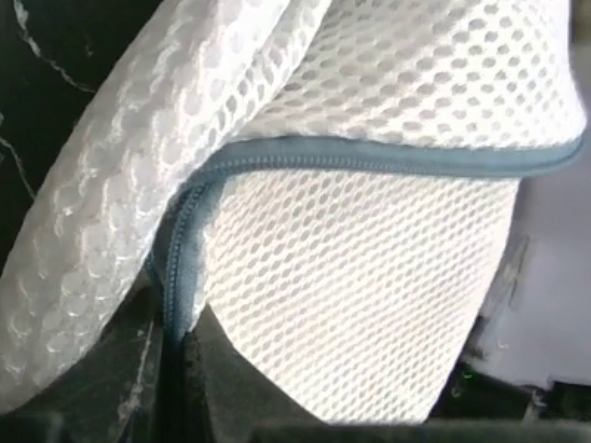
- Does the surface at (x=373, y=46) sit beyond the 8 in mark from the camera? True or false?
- false
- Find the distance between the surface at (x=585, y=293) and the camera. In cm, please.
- about 75.6 cm
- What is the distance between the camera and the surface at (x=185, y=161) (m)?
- about 0.093 m
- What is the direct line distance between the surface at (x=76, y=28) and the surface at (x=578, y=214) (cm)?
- about 70.7 cm
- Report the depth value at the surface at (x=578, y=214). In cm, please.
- about 73.2 cm
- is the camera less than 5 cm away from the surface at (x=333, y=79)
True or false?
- false
